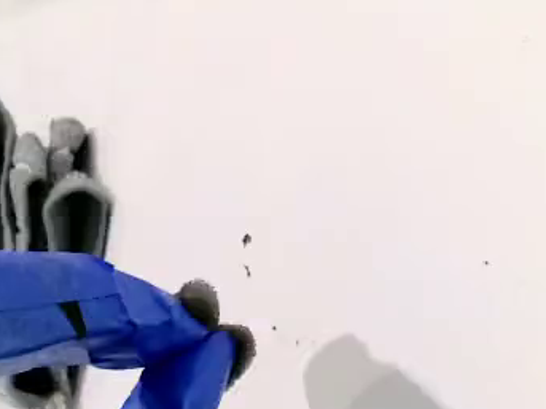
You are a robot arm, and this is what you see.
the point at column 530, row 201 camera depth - 4.0 in.
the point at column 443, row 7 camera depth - 4.9 in.
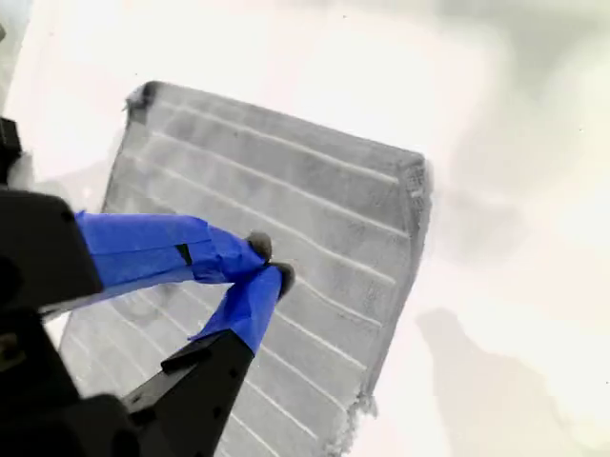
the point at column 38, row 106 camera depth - 20.4 in.
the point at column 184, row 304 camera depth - 12.1 in.
